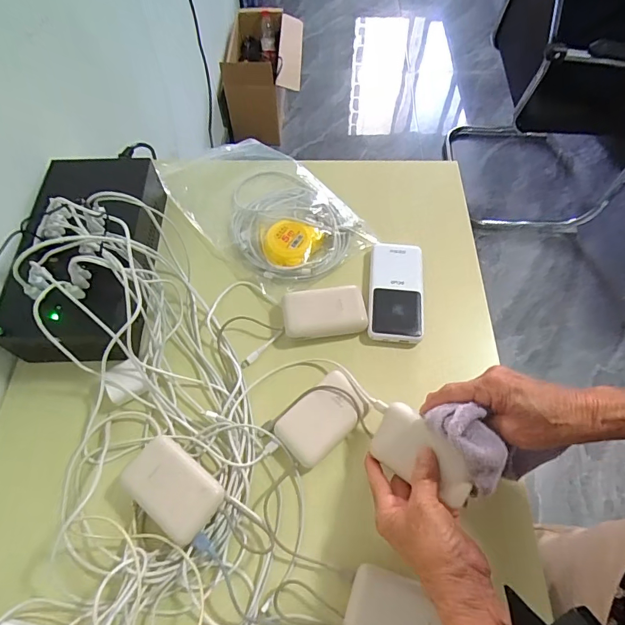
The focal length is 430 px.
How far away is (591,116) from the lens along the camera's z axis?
1189mm

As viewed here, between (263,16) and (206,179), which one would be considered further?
(263,16)

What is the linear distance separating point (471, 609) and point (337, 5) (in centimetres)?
280.0

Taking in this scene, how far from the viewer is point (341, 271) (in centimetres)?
58.8

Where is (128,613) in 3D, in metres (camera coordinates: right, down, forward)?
(-0.169, 0.277, 0.392)

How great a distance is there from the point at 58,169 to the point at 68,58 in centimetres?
72.9

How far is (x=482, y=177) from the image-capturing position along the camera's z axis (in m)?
1.630

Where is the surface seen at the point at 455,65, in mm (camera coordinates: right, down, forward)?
(662, -1143, 1966)

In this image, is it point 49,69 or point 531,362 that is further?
point 531,362

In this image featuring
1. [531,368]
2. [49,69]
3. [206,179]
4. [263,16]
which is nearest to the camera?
[206,179]

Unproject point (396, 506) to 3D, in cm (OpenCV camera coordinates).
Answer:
(7.5, 17.4, 38.1)

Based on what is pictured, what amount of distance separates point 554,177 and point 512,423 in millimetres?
1609

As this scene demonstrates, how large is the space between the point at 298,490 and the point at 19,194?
1.441 metres

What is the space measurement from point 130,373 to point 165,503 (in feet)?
0.503

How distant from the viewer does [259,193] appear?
0.655m

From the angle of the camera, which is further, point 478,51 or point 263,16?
point 478,51

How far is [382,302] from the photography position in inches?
21.54

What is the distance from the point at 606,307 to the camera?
4.587 ft

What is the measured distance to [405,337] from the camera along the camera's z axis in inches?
20.71

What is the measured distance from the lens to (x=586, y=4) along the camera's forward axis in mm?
989

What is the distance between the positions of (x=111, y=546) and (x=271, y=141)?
1.843 meters

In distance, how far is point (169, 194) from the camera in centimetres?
65.6

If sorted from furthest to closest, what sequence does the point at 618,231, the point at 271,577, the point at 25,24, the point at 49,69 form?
the point at 618,231, the point at 49,69, the point at 25,24, the point at 271,577
